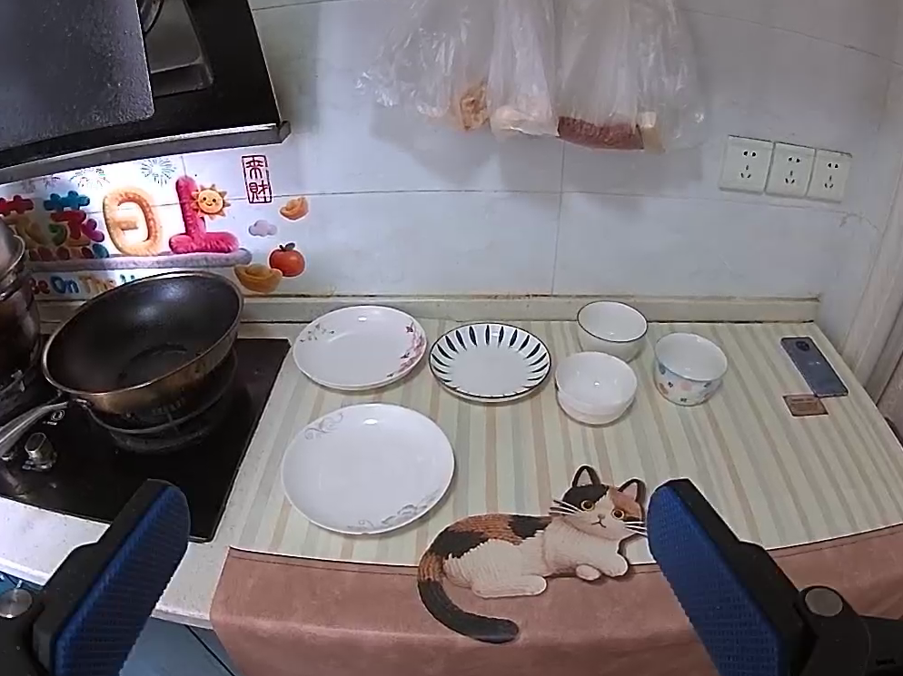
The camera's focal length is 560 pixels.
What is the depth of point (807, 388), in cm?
73.3
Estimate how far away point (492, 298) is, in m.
0.921
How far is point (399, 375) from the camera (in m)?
0.798
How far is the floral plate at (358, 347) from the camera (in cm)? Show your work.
Actual span ≈ 21.4 cm
Edges: (292, 353), (427, 344)
Span in pixels = sqrt((427 - 292)^2 + (353 - 344)^2) = 135 px
Distance from the camera = focal length * actual span / span in pixels = 560 * 21.4 / 135 = 88.8 cm
